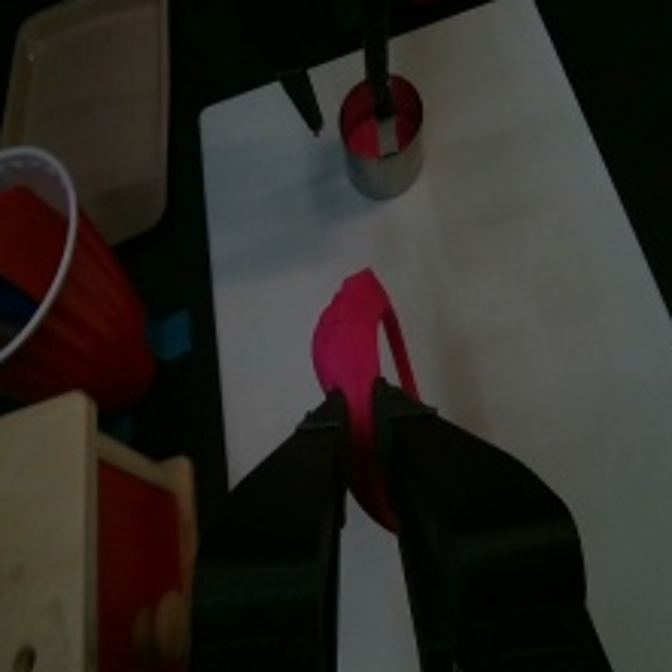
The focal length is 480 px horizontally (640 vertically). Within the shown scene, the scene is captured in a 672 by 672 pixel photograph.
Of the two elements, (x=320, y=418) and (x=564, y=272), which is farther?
(x=564, y=272)

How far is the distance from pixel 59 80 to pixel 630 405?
487mm

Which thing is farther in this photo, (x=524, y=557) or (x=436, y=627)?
(x=436, y=627)

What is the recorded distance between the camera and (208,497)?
11.50 inches

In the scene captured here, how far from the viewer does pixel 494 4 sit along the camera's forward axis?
14.68 inches

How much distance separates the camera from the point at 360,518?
274 millimetres

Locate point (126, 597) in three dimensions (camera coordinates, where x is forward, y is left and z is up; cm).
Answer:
(21.5, 9.4, -8.8)

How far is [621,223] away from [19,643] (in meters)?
0.359

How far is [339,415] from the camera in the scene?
0.119 m

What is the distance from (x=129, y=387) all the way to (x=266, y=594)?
0.859 ft

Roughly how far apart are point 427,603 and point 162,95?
0.383 m

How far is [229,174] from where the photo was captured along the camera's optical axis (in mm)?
364

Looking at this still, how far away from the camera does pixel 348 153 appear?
31.7cm

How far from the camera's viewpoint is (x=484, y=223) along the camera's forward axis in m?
0.317

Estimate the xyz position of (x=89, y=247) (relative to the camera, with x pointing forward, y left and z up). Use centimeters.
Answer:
(25.8, 13.2, 3.5)

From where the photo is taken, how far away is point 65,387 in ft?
0.872
